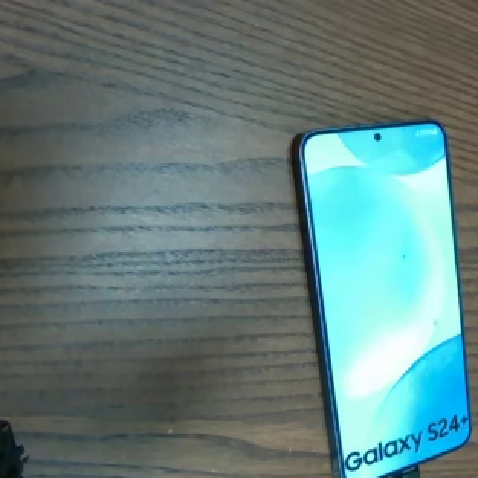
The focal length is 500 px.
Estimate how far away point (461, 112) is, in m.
0.242
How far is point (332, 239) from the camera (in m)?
0.210
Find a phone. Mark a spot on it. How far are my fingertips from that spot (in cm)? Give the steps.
Where the fingertips would meet: at (253, 451), depth ≈ 9.5 cm
Phone: at (371, 168), depth ≈ 21.3 cm
Forward = object depth - fingertip depth = 21.3 - 9.5 = 11.8 cm
Right of the fingertips ≈ 5.0 cm
Down from the fingertips ≈ -8.0 cm
Straight-line distance = sqrt(forward^2 + right^2 + down^2) = sqrt(11.8^2 + 5.0^2 + (-8.0)^2) = 15.1 cm
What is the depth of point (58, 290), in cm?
17.9
